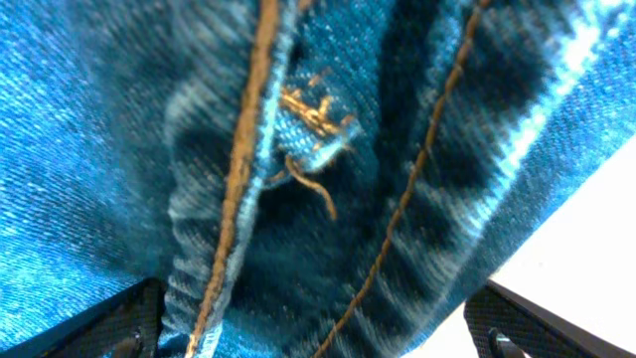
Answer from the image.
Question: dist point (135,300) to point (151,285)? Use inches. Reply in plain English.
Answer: That's roughly 0.3 inches.

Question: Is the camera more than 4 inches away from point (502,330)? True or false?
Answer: false

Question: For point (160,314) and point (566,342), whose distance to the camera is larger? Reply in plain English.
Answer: The more distant is point (160,314).

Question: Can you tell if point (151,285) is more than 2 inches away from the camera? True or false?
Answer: true

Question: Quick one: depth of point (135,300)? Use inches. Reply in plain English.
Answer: That's 3.1 inches.

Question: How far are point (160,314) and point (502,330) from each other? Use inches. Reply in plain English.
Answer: About 3.6 inches, straight-line.

